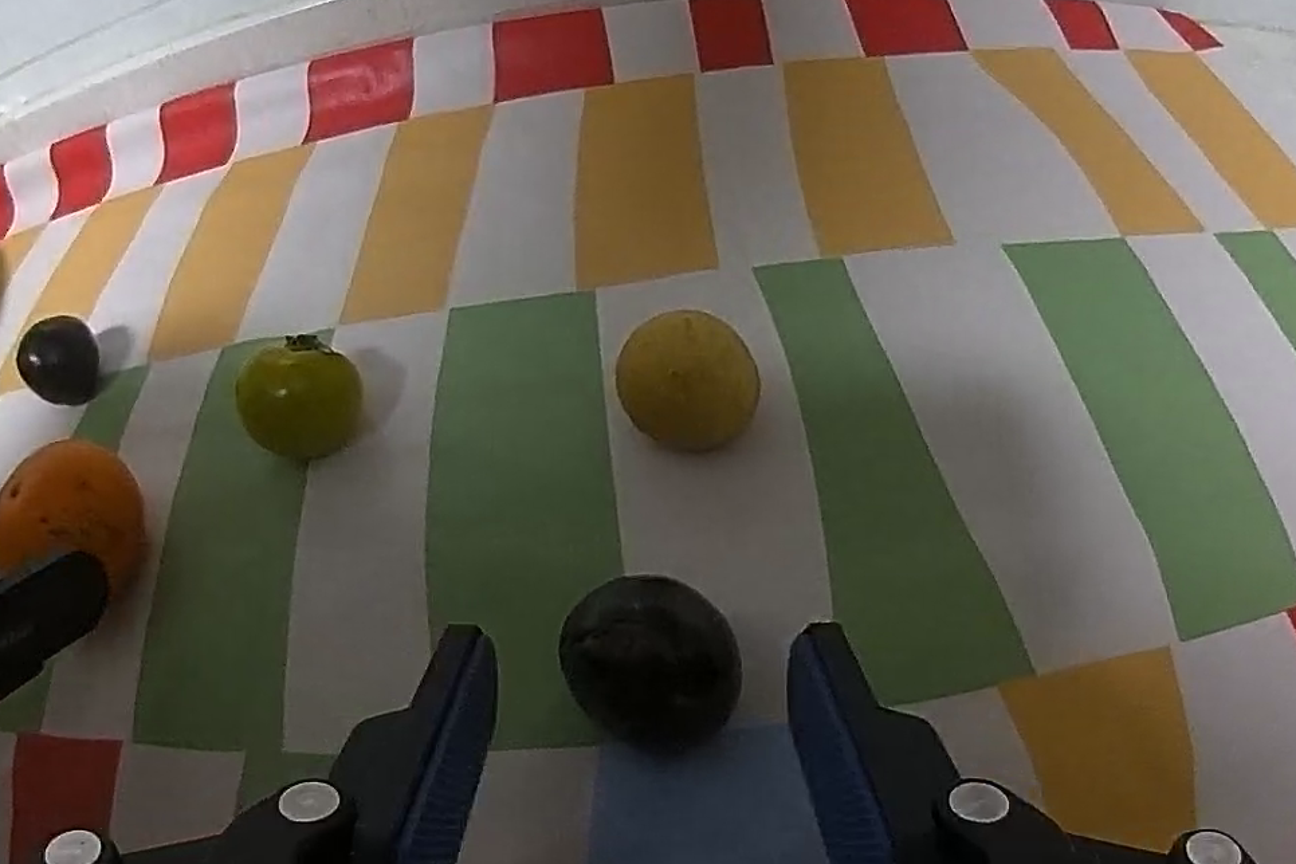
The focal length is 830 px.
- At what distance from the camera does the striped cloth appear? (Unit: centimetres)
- 15.4 cm
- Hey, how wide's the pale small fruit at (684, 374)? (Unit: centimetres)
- 2.8 cm
